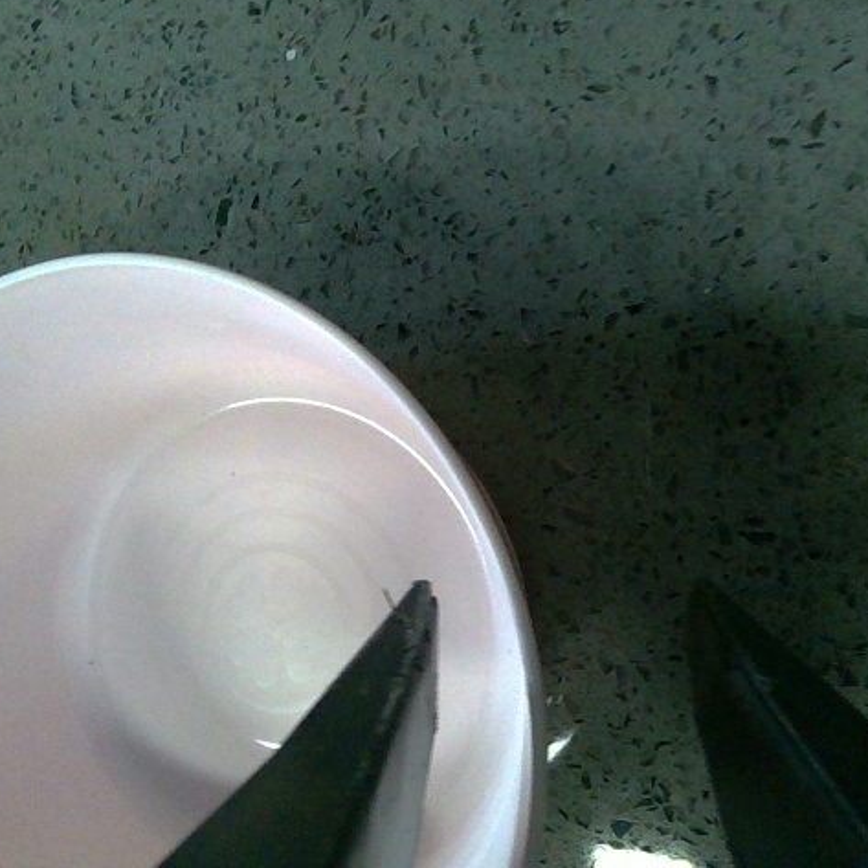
(1) Going 2.4 inches along the direction the fingers point: short of the plate at 182,492 still? Answer yes or no.
Solution: No
(2) What's the lateral misalignment of the plate at 182,492 relative to the jaws (inches)? Reply in plain English.
Solution: Probably 2.7 inches left.
